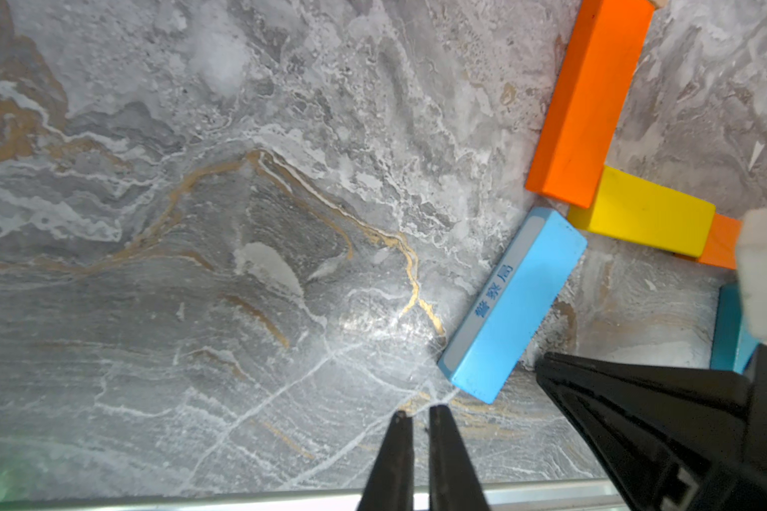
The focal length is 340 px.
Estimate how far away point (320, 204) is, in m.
0.128
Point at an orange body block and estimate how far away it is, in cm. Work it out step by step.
Position in the image: (605, 46)
Edges: (558, 78), (624, 99)
Apparent size = sqrt((624 - 558)^2 + (99 - 78)^2) = 69 px
Real size: about 3.1 cm
Depth = focal length * real size / apparent size = 340 * 3.1 / 69 = 15.3 cm
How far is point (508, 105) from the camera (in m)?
0.148
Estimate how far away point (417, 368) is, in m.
0.156
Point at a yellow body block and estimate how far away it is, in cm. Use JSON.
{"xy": [638, 211], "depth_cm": 16.8}
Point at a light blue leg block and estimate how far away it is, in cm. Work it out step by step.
Position in the image: (528, 278)
Edges: (460, 388), (565, 219)
Apparent size = sqrt((565 - 460)^2 + (388 - 219)^2) = 199 px
Real size: about 8.5 cm
Depth = focal length * real size / apparent size = 340 * 8.5 / 199 = 14.5 cm
